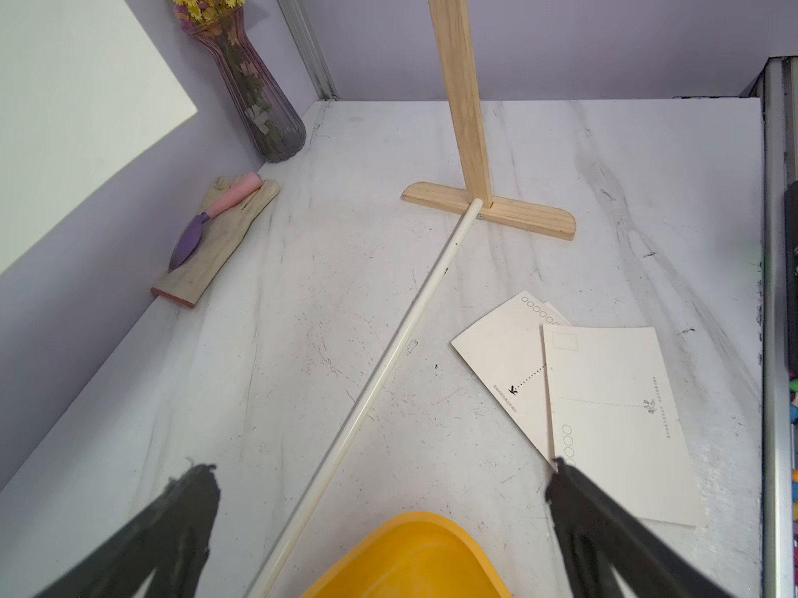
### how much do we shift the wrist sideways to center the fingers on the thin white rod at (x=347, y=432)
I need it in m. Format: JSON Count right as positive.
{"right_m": -0.038}

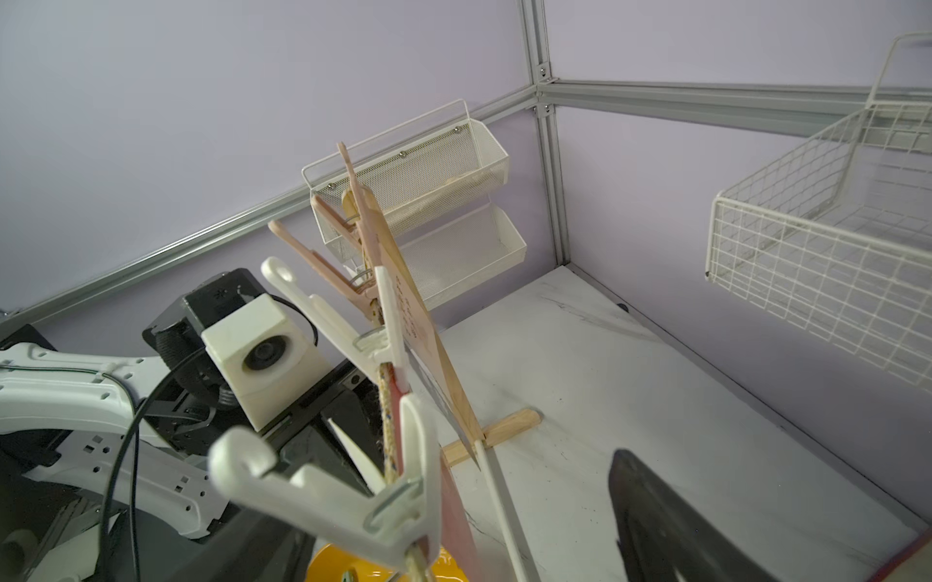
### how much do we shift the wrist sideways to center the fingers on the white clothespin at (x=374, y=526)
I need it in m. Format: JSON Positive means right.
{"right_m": -0.021}

